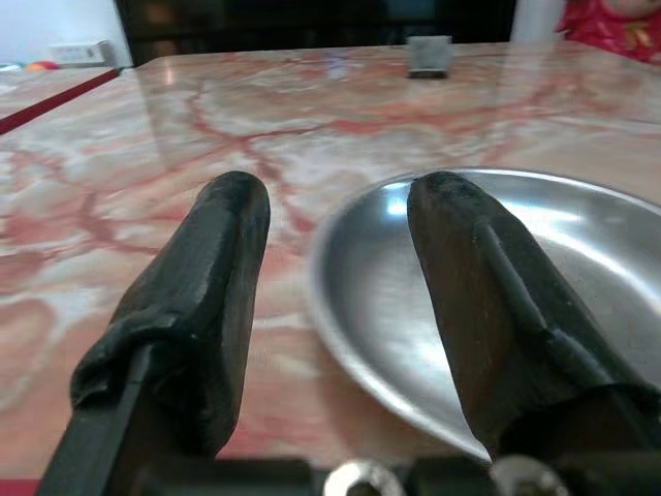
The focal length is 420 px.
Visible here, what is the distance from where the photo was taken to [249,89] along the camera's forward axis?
0.632 meters

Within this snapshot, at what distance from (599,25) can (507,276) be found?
1194 mm

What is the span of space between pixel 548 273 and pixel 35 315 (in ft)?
0.817

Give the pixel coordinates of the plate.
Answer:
(578, 258)

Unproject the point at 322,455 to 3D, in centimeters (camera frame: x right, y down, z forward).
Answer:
(-0.2, 7.2, 14.0)

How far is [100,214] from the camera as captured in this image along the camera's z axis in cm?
31.7

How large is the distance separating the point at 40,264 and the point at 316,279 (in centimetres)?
19.1

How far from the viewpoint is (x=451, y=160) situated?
0.357 meters

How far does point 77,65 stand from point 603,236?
1.531m

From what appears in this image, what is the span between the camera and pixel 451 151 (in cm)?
37.8

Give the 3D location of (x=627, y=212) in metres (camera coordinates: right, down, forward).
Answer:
(0.154, -0.015, 0.214)

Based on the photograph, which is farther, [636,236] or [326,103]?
[326,103]

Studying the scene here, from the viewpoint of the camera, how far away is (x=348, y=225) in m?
0.224

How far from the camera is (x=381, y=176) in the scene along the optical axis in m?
0.339

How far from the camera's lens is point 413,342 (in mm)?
177

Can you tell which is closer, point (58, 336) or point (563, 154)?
point (58, 336)

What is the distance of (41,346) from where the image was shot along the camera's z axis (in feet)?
0.656

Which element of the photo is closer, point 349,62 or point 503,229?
point 503,229
